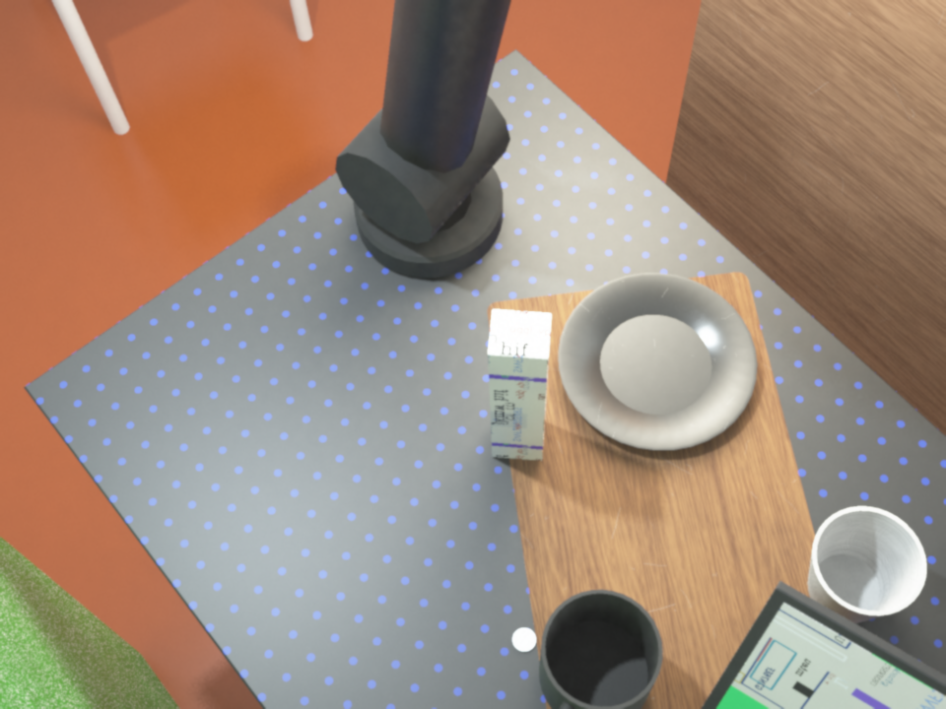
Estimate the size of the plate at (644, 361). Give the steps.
Actual span ≈ 17.5 cm
Edge pixels: (559, 361), (756, 361)
Apparent span = 756 − 559 = 197 px
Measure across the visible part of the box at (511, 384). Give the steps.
Actual span ≈ 4.4 cm
Edge pixels: (489, 383), (546, 386)
Apparent span = √((546 − 489)² + (386 − 383)²) = 57 px
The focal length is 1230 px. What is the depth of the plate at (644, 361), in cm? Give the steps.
Depth = focal length × actual span / apparent span = 1230 × 17.5 / 197 = 109.3 cm
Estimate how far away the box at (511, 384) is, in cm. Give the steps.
Depth = focal length × actual span / apparent span = 1230 × 4.4 / 57 = 94.9 cm
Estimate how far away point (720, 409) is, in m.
1.080
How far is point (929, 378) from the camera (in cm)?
162.0
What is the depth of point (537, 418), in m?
0.994
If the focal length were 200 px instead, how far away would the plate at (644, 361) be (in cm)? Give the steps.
Depth = focal length × actual span / apparent span = 200 × 17.5 / 197 = 17.8 cm
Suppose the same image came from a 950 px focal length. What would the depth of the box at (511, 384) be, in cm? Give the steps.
Depth = focal length × actual span / apparent span = 950 × 4.4 / 57 = 73.3 cm
